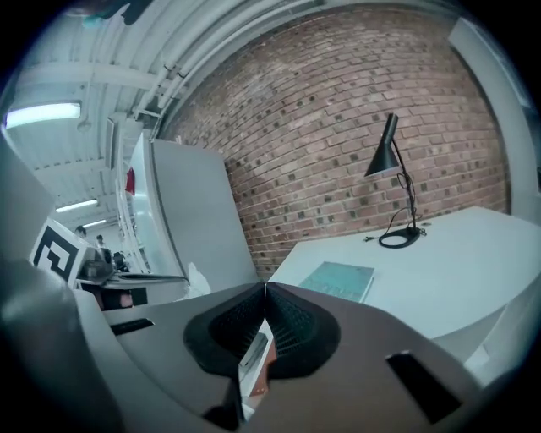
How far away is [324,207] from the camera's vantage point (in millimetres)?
676

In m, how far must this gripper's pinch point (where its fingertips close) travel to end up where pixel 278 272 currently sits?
0.425

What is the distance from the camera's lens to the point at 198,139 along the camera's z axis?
99.2 centimetres

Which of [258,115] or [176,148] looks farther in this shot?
[258,115]

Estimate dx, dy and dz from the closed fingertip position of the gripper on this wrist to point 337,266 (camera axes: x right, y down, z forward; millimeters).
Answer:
(218, 94, 243)

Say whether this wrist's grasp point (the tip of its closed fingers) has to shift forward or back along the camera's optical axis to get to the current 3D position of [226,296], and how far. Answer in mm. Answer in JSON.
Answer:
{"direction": "back", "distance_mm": 29}

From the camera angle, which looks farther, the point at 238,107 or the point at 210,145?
the point at 210,145

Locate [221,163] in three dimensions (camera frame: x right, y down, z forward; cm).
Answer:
(-32.5, -38.4, 82.3)

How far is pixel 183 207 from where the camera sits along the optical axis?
21.40 inches

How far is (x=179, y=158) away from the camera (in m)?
0.548

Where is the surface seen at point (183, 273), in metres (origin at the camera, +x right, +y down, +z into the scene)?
(-0.374, 0.241, 0.475)

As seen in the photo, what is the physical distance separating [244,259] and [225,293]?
80.4cm

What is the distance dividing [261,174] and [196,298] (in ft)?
2.644

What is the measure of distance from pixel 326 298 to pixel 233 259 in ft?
2.486

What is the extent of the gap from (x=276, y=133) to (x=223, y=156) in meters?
0.453

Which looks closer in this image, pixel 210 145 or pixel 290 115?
pixel 290 115

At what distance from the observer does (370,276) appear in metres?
0.255

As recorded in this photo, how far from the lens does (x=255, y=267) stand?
0.998m

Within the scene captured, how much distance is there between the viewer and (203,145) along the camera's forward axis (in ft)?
3.218

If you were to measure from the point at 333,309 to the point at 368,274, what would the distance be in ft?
1.023

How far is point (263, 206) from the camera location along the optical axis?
847 millimetres

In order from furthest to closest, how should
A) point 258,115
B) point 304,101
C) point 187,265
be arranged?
point 258,115 > point 304,101 > point 187,265

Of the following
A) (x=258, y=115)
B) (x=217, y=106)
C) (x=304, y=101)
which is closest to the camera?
(x=304, y=101)

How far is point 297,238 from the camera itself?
2.570 ft

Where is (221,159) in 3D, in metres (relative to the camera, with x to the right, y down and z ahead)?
(-0.332, -0.416, 0.820)

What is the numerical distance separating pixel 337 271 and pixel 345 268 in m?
0.024

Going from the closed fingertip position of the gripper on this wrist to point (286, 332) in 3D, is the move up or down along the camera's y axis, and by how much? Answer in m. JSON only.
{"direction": "down", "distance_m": 0.028}
